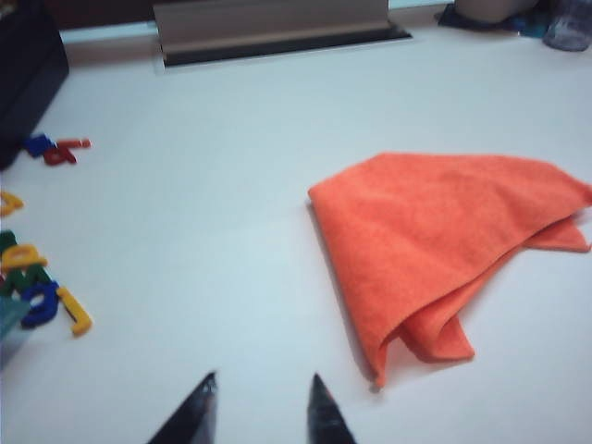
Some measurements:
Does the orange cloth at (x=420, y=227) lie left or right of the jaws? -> Right.
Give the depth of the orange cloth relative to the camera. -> Roughly 0.302 m.
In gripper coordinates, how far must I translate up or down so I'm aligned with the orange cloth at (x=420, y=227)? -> Down 0.070 m.
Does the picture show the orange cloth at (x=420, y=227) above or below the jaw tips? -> Above.
